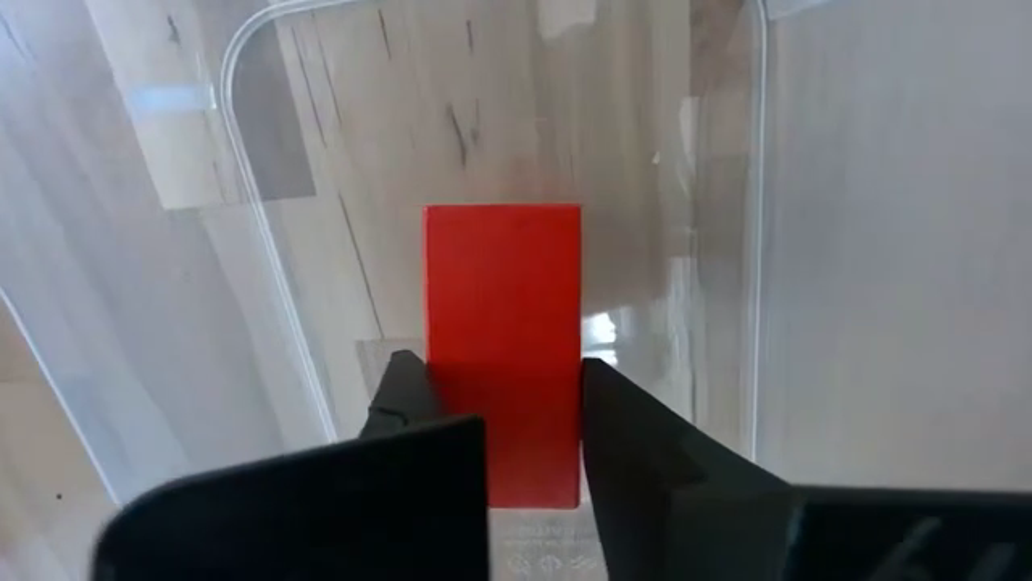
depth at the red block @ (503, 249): 95mm.
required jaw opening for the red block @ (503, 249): 28mm.
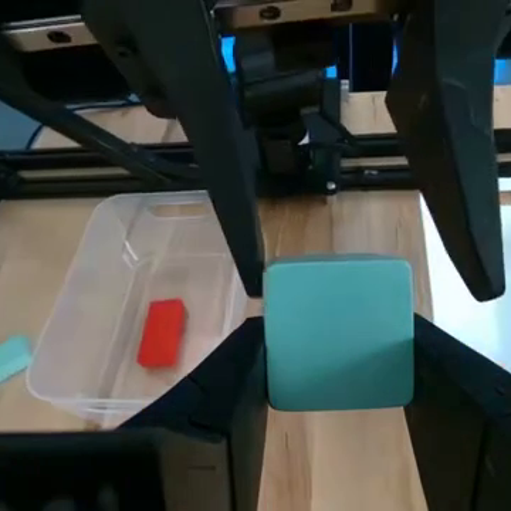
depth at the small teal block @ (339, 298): 93mm.
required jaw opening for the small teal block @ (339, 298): 29mm.
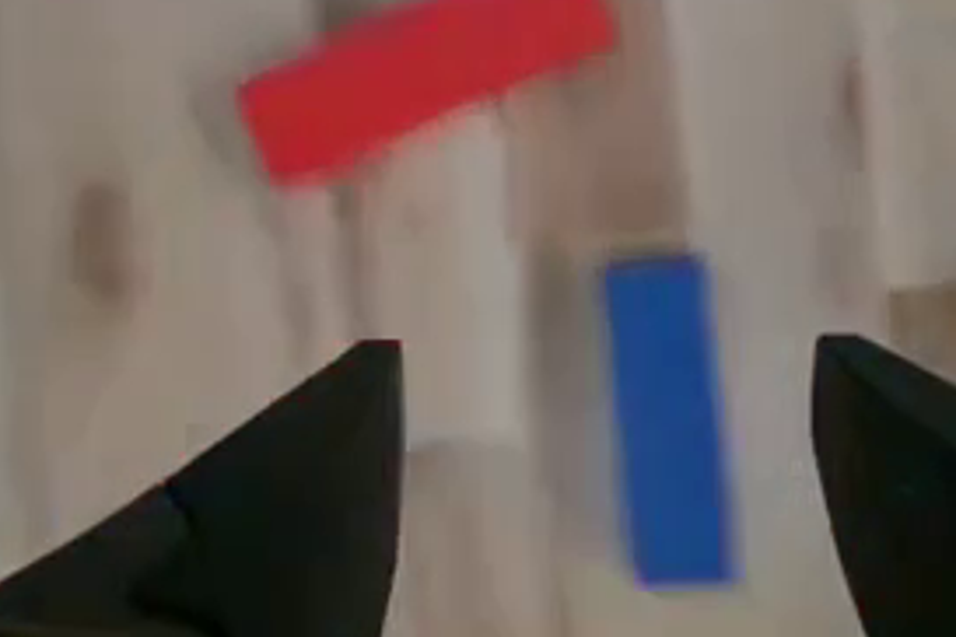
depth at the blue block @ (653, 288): 262mm.
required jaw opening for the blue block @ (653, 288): 23mm.
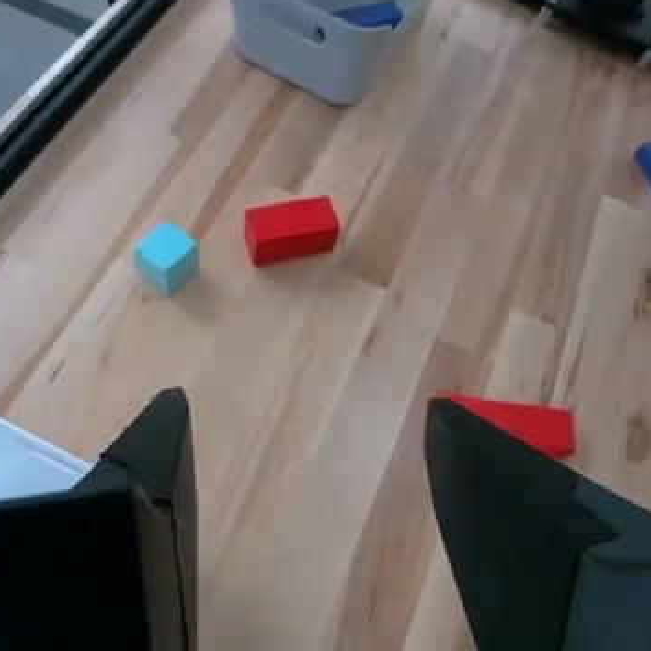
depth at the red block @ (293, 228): 403mm.
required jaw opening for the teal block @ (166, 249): 42mm.
